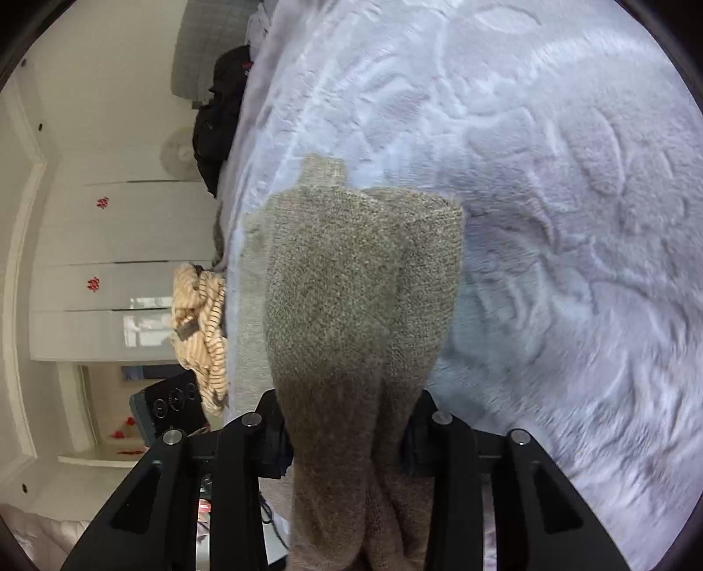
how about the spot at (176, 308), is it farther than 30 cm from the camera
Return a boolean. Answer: True
